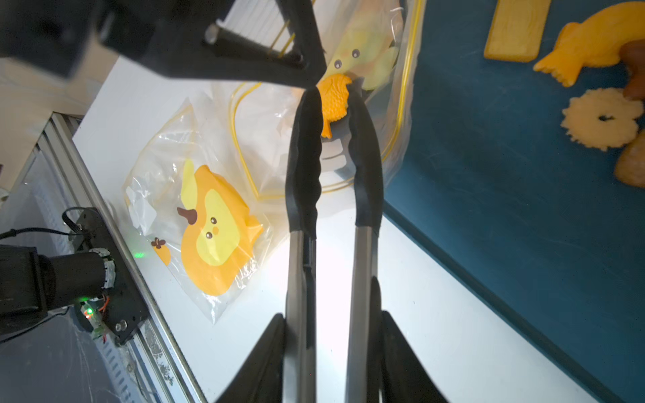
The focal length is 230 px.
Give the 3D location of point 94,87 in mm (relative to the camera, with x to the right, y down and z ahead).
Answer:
(-395, -174, 380)

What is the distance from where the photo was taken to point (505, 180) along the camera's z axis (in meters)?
0.183

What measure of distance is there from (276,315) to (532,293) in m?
0.200

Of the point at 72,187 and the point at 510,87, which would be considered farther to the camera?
the point at 72,187

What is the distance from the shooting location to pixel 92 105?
0.378m

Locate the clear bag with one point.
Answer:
[265,114]

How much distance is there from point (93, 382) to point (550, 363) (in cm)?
56.3

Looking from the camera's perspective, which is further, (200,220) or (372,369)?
(200,220)

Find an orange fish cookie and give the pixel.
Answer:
[335, 97]

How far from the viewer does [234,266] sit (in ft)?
0.791

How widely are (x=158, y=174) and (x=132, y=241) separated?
0.147 metres

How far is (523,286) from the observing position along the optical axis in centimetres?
17.7

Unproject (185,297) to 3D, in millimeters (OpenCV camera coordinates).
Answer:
(-186, 121, 294)

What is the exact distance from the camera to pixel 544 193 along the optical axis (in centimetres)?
17.5

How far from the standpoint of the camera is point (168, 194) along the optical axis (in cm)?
25.7

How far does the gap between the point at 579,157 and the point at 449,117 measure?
95 millimetres

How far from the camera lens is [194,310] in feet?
0.941

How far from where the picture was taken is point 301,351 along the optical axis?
3.13 inches

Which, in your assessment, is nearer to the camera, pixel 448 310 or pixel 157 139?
pixel 448 310
